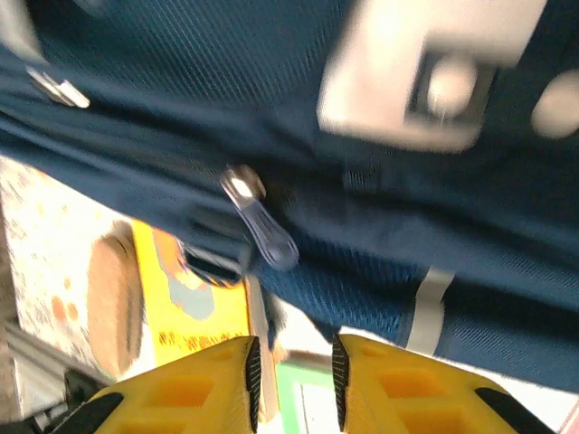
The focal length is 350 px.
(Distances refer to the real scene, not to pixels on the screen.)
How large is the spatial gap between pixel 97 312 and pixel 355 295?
0.33 m

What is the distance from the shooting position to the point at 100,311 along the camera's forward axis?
36.6 centimetres

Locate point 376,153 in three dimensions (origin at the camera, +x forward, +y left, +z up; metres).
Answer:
(0.146, -0.035, 0.026)

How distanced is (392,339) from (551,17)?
0.423ft

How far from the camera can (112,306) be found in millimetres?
354

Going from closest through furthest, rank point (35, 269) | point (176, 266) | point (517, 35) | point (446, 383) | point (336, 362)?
point (446, 383)
point (336, 362)
point (517, 35)
point (176, 266)
point (35, 269)

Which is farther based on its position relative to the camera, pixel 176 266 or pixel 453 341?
pixel 176 266

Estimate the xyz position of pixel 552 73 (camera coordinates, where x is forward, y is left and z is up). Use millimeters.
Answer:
(123, -92, 50)

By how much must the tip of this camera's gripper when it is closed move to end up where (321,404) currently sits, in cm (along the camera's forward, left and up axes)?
(15.8, -2.0, -9.9)

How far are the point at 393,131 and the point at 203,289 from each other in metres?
0.22

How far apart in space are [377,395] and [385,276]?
93 millimetres

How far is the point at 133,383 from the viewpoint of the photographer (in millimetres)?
66

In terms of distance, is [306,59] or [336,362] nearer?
[336,362]

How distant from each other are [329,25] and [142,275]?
300mm

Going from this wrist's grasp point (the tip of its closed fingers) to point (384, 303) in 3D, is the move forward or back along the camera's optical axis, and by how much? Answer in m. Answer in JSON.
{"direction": "forward", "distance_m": 0.053}

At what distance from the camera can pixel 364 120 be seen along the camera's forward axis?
14.3cm

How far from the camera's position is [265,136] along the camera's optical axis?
15.3 cm

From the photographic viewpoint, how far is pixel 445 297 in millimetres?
141

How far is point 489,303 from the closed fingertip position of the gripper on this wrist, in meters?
0.09

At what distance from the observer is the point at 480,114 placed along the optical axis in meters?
0.14

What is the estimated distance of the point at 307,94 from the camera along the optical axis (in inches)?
5.60

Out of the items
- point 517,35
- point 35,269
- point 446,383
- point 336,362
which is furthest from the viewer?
point 35,269

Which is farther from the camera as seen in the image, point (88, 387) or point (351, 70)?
point (88, 387)

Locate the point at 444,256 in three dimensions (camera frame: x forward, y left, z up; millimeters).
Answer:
(137, -59, -15)

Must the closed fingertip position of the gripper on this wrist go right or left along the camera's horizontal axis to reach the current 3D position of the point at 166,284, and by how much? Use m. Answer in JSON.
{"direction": "left", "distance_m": 0.119}

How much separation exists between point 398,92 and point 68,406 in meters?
0.58

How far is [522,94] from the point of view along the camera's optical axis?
0.13 meters
